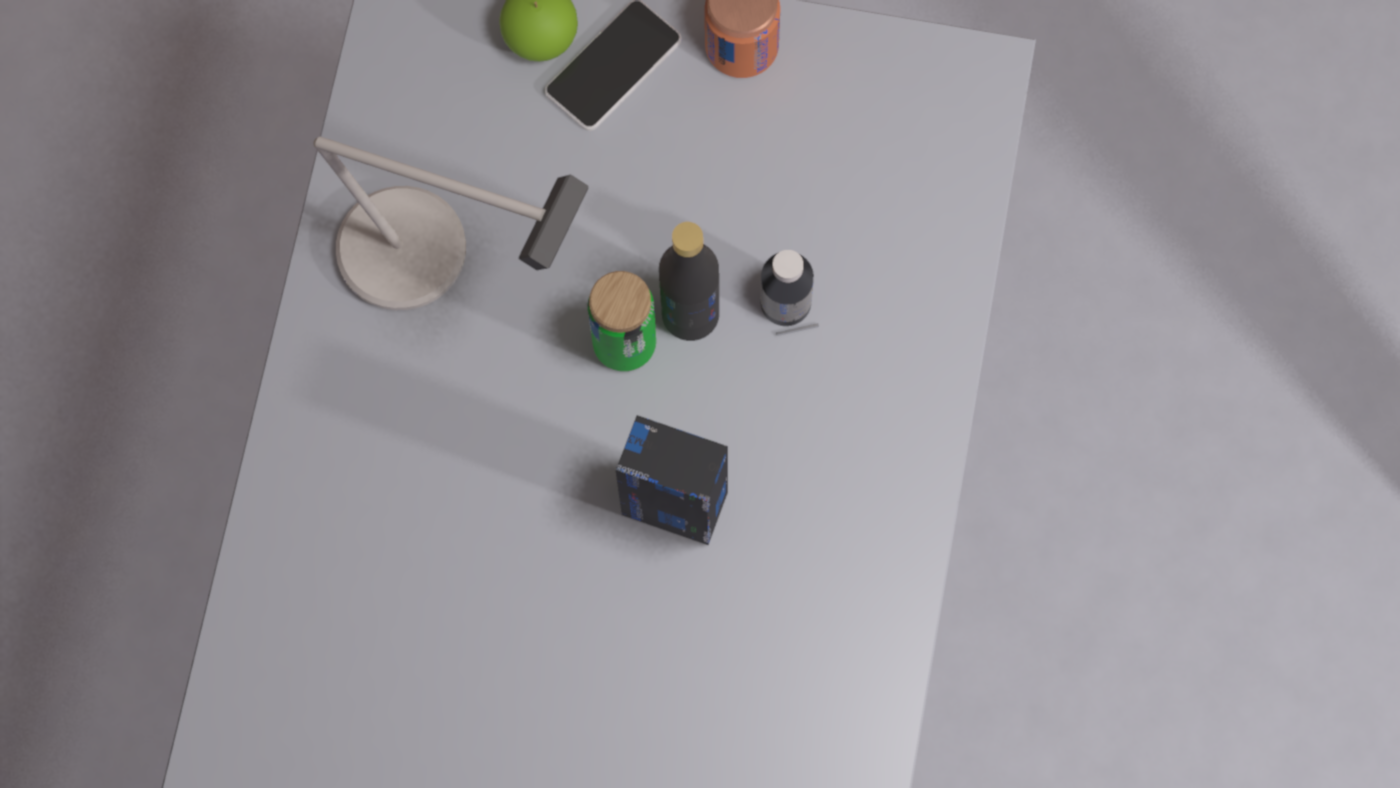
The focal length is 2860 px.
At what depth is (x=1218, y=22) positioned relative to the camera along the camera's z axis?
3.93 meters

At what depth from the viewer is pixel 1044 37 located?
3924 millimetres

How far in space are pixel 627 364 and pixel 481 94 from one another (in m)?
0.35

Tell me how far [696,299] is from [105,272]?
128.5cm

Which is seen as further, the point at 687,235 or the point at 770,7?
the point at 770,7

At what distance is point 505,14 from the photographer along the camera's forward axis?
299.3cm

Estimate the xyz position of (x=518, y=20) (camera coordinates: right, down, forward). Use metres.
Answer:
(-0.189, -0.389, 2.982)

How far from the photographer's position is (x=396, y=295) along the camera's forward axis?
2.95m

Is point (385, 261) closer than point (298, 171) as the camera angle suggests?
Yes

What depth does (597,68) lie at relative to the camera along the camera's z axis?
119.40 inches

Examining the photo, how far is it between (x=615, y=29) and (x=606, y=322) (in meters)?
0.40

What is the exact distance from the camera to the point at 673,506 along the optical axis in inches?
109.70

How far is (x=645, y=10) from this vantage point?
10.013ft

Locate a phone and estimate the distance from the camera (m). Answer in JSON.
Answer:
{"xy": [613, 64], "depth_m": 3.034}

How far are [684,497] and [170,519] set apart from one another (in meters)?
1.21

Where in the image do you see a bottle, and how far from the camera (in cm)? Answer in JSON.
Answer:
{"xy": [689, 285], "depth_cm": 280.4}

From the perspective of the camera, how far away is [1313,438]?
3753 mm

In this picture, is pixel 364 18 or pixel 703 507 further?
pixel 364 18

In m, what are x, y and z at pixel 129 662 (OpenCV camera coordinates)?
(-0.733, 0.345, 3.680)
